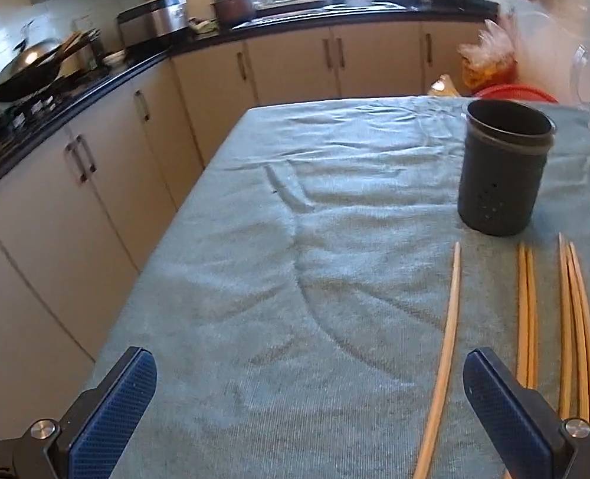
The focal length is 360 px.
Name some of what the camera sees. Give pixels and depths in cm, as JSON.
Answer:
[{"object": "blue-grey cloth", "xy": [289, 265], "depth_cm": 30.0}, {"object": "dark round utensil holder", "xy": [504, 167], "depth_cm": 24.4}]

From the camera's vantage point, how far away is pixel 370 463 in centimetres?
16.7

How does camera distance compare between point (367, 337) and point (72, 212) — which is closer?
point (367, 337)

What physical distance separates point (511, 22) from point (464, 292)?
131.8 cm

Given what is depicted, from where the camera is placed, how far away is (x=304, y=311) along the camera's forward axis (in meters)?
0.260

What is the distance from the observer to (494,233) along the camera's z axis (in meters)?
0.284

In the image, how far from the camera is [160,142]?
1387 mm

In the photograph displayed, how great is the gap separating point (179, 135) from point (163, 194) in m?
0.310

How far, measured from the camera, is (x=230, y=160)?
46.3 cm

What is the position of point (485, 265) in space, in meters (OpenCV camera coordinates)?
(0.153, 0.020, 0.264)

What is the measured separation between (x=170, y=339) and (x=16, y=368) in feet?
2.448

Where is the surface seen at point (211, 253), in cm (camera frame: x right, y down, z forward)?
(-7.6, 1.3, 32.6)

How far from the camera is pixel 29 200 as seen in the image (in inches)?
29.19

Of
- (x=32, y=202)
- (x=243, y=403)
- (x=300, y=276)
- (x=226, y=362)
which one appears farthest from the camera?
(x=32, y=202)

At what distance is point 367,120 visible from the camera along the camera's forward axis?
50.6 cm

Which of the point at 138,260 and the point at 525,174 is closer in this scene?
the point at 525,174

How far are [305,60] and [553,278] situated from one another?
4.572 ft

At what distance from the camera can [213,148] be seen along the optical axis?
5.656 ft
